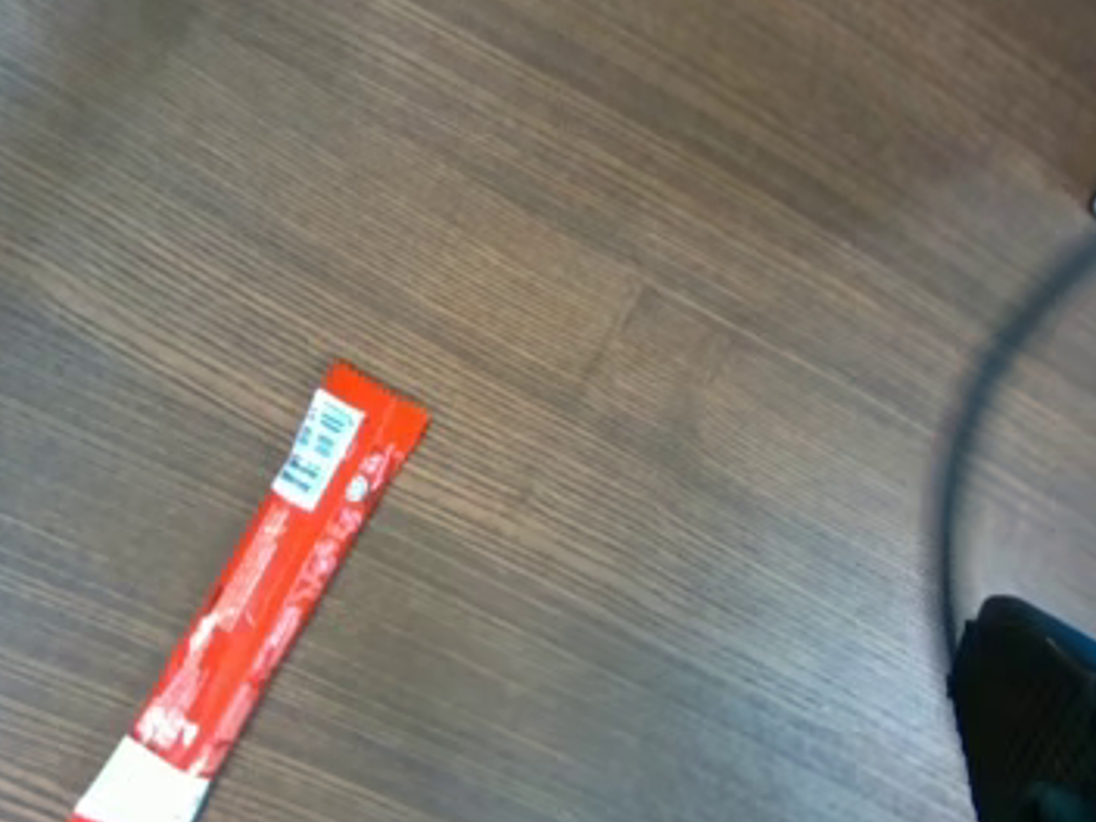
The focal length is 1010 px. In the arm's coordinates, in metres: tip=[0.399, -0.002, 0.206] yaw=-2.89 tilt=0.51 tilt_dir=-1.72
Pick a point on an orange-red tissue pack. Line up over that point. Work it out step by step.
Orange-red tissue pack: at (365, 425)
Going straight down, the gripper lands at: (302, 416)
Offset right in the image ~ 0.019 m
Offset up in the image ~ -0.003 m
Image right, in the arm's axes = (cos(yaw), sin(yaw)) = (cos(-2.89), sin(-2.89)) = (-0.969, -0.249)
Image up, in the arm's axes = (-sin(yaw), cos(yaw)) = (0.249, -0.969)
Move = offset right * image right + offset up * image up = 0.019 * (-0.969, -0.249) + (-0.003) * (0.249, -0.969) = (-0.019, -0.002) m
Goal = tip + move = (0.399, -0.002) + (-0.019, -0.002) = (0.380, -0.004) m
Length of the move = sqrt((-0.019)**2 + (-0.002)**2) = 0.019 m
Lined up before the move (within 0.02 m)? 0.019 < 0.02, so yes
